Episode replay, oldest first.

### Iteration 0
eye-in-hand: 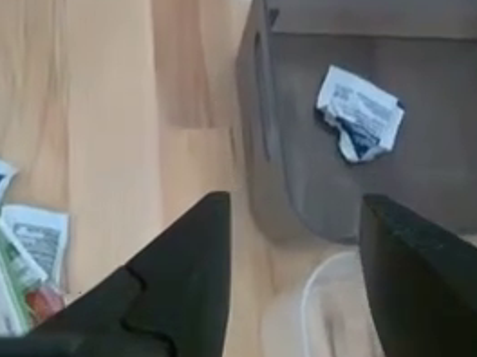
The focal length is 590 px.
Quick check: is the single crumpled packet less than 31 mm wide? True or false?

false

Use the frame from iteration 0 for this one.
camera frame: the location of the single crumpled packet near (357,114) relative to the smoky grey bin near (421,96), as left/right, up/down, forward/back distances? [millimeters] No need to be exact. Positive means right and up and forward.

[-43, -10, -29]


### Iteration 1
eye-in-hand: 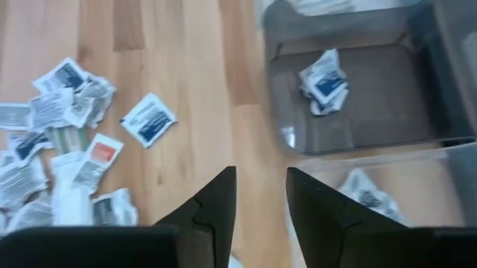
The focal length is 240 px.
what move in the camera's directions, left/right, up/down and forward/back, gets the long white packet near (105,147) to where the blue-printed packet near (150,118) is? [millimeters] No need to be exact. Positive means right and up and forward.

[45, 32, 8]

